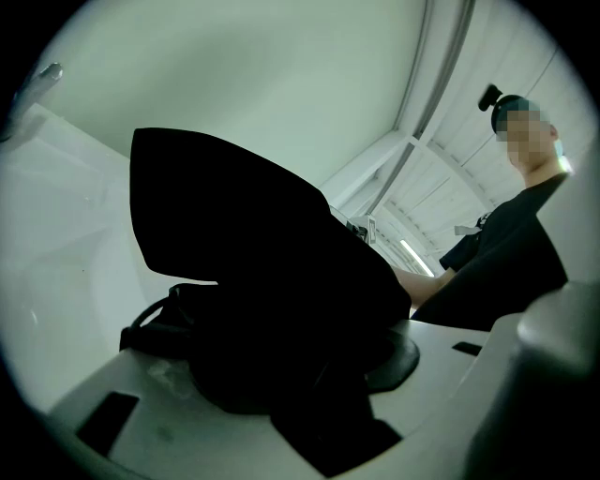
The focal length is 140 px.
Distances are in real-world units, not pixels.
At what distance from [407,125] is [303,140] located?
140.2 centimetres

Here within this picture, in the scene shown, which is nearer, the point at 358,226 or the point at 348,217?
the point at 358,226

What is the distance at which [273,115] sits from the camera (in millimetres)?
444

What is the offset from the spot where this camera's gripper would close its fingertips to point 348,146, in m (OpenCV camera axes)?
(0.366, -0.788, 0.859)

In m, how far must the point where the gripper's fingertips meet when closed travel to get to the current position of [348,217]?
2.193

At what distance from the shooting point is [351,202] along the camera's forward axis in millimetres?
2155

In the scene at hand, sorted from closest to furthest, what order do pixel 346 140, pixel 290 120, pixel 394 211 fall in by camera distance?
1. pixel 290 120
2. pixel 346 140
3. pixel 394 211

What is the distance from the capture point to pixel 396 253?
11.809ft

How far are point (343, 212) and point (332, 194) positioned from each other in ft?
3.494

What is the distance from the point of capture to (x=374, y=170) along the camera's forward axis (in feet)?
4.119

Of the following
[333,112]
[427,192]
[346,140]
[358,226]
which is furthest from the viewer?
[427,192]

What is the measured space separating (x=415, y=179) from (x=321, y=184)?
1.810m

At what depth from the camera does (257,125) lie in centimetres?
43.8

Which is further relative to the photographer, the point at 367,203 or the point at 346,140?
the point at 367,203

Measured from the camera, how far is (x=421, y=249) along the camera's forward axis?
8.488ft

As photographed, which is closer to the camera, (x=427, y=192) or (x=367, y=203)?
(x=427, y=192)

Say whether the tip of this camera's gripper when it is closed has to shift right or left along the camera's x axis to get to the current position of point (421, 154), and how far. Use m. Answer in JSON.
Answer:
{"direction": "right", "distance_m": 1.582}

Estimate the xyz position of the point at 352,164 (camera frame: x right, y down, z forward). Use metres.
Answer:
(0.471, -0.694, 1.173)

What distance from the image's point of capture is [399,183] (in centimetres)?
202.9

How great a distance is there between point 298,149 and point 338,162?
1.740 feet

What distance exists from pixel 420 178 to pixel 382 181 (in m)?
0.615

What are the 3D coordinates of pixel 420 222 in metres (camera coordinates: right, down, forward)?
(2.399, -0.345, 2.340)

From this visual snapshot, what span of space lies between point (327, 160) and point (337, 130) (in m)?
0.231

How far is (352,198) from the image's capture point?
2158 millimetres

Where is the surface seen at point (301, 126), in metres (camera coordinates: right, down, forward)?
(0.003, -0.544, 0.571)

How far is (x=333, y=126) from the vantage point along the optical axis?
2.281ft
